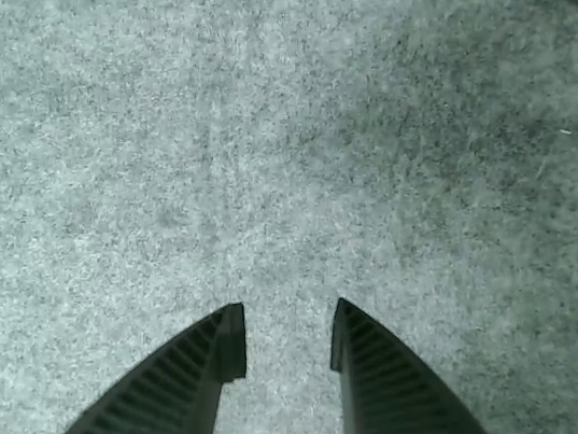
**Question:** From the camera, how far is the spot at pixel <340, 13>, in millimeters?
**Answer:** 185 mm

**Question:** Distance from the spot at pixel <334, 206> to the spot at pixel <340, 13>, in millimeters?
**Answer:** 72 mm

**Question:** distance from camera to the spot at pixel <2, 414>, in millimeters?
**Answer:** 218 mm

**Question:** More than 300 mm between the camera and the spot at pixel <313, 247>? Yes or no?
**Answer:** no

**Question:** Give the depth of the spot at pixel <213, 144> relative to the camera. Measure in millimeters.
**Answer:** 195 mm

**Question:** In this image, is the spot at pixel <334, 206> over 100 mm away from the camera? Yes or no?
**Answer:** yes

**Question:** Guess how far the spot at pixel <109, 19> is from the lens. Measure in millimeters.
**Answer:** 190 mm

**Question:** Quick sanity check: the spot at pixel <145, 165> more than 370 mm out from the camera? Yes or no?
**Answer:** no

